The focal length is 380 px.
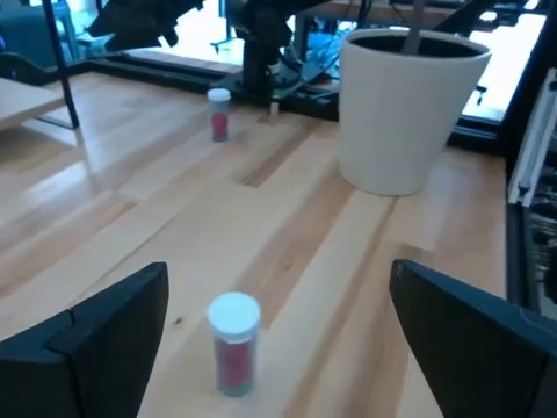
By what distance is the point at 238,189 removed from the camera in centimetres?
39.4

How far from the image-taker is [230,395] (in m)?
0.214

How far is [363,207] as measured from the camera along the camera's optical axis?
0.386 m

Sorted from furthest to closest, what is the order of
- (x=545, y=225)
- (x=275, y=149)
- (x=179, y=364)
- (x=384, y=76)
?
(x=275, y=149), (x=545, y=225), (x=384, y=76), (x=179, y=364)

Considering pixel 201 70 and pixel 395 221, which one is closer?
pixel 395 221

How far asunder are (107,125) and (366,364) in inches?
17.67

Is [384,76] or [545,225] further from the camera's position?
[545,225]

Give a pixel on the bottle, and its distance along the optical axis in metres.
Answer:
(234, 341), 0.180 metres

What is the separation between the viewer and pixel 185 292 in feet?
0.905

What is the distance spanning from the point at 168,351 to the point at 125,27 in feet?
1.318

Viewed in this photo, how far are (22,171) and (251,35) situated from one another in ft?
1.164

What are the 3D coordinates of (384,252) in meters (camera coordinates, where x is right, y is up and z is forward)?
(0.090, -0.037, 0.331)

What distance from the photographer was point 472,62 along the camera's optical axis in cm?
32.0

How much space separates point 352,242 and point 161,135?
296 mm

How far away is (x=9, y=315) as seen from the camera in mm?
244

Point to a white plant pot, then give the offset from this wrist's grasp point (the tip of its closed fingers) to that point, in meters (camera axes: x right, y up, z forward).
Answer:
(410, 105), offset (0.113, 0.110, 0.228)

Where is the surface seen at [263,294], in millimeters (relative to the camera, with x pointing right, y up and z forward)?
(-11, -64, 281)

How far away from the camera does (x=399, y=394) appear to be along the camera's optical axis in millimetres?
227

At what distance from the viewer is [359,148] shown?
38.4 cm
